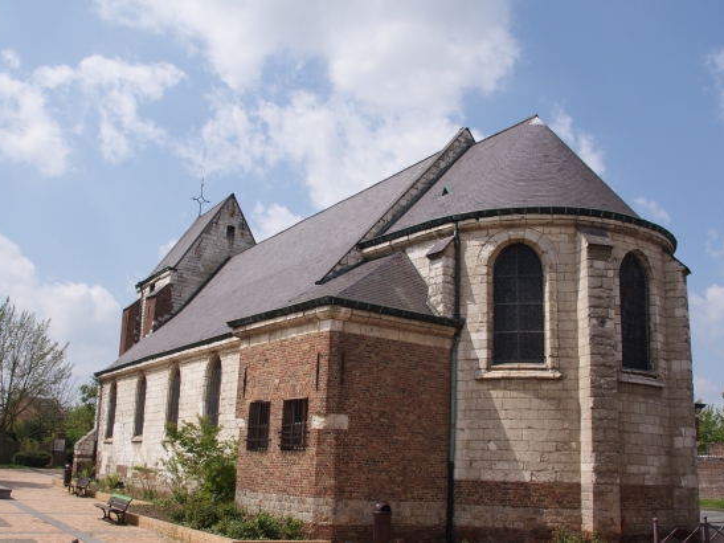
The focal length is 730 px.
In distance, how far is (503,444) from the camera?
1478cm

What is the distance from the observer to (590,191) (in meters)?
16.7

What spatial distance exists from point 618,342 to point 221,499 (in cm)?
913

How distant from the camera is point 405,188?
20.6m

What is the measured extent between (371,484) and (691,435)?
282 inches

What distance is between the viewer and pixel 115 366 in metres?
27.9

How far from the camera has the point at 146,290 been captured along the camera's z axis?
35567 millimetres

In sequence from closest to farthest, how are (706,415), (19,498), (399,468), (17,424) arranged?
(399,468)
(19,498)
(17,424)
(706,415)

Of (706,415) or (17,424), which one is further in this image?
(706,415)

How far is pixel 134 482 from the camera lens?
24151 mm

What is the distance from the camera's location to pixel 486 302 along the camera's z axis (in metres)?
15.7

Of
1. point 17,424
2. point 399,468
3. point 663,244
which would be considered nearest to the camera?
point 399,468

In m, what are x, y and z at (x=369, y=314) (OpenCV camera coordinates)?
(0.15, 0.84, 14.32)

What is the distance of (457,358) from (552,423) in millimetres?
2315

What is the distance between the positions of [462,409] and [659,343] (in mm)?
4611

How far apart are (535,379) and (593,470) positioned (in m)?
2.03

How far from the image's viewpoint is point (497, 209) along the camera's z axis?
51.7 feet

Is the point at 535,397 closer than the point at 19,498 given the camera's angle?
Yes

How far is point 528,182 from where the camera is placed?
16.9 meters

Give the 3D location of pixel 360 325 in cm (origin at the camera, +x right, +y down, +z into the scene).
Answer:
(-3, 104, 1428)

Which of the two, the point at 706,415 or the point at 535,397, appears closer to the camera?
the point at 535,397

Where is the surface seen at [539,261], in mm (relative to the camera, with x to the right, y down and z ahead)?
(3780, -211, 15753)

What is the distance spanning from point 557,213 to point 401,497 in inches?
261
